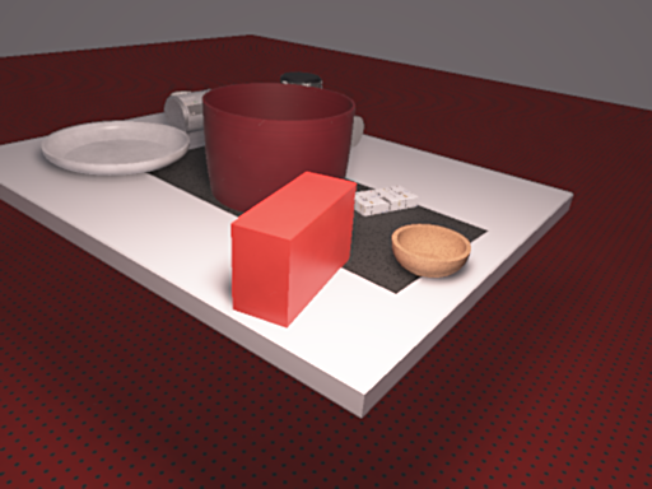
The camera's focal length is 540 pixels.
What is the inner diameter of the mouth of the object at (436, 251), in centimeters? 7 cm
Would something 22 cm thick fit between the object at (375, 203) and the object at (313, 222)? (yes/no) no
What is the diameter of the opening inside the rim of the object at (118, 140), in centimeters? 20 cm
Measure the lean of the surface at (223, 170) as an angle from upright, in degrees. 4°
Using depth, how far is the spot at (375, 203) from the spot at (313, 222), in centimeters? 24 cm
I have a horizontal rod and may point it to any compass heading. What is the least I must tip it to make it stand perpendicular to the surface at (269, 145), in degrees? 1°
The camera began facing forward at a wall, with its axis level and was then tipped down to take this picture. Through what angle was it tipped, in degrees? 28°
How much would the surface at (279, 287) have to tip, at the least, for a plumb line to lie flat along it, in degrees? 0°
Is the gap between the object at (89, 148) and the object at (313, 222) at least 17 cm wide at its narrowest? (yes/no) yes
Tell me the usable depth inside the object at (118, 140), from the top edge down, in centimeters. 2 cm
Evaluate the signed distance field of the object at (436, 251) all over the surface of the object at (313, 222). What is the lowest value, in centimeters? 4 cm
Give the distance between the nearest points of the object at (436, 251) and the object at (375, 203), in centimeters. 10 cm
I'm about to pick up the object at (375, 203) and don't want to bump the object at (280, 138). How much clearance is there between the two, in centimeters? 1 cm
